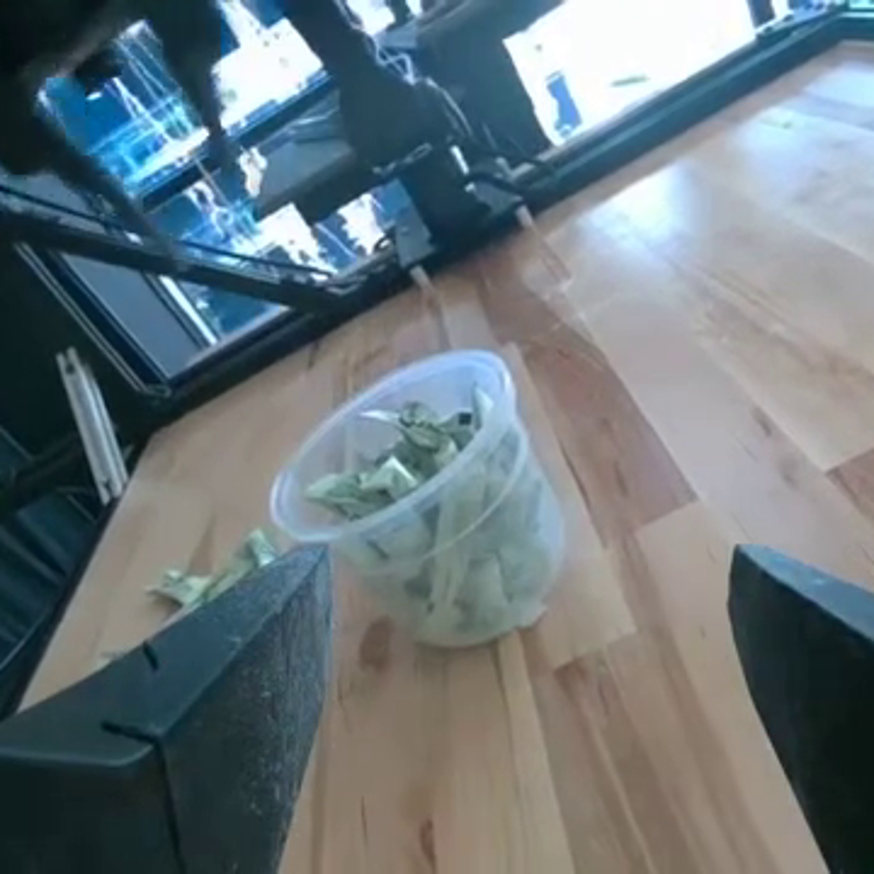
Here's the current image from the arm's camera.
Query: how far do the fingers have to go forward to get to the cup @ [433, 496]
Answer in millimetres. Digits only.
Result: 145
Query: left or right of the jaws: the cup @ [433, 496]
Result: left
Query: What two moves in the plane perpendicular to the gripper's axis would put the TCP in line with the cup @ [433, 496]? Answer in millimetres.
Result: 22 left and 55 down
